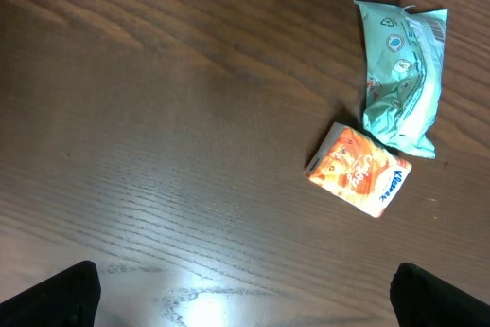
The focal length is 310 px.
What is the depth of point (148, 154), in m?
0.263
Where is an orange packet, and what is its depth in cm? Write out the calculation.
Location: (353, 169)
Edge pixels: (319, 147), (396, 193)
Apparent span = sqrt((396 - 319)**2 + (193 - 147)**2) = 90 px
Actual span ~ 7.4 cm
Depth = focal length * actual span / apparent span = 310 * 7.4 / 90 = 25.5 cm
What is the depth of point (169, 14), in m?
0.246
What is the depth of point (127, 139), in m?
0.259
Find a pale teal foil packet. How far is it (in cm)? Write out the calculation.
Location: (404, 34)
Edge pixels: (367, 77), (441, 83)
Apparent span = sqrt((441 - 367)**2 + (83 - 77)**2) = 74 px
Actual span ~ 5.6 cm
Depth = focal length * actual span / apparent span = 310 * 5.6 / 74 = 23.5 cm
